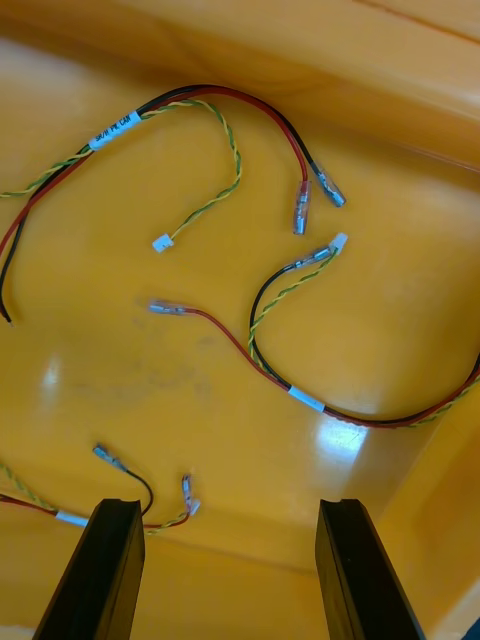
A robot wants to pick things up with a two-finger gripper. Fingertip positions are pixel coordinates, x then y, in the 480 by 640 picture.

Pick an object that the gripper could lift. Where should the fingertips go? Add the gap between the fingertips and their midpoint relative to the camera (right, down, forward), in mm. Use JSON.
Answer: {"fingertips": [[260, 269], [309, 305]], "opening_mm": 29, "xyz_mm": [25, -15, 183]}

